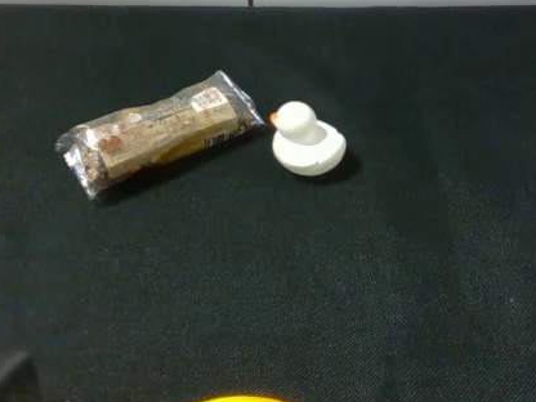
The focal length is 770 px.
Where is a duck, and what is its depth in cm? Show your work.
Location: (307, 146)
Opposite edges: (271, 114), (332, 168)
Size in the image = √((332 - 271)² + (168 - 114)²) = 81 px
Real size ≈ 5.4 cm
Distance = focal length × real size / size in the image = 770 × 5.4 / 81 = 51.3 cm
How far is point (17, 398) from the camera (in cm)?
10.1
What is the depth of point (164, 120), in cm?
52.1
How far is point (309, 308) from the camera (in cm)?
45.7
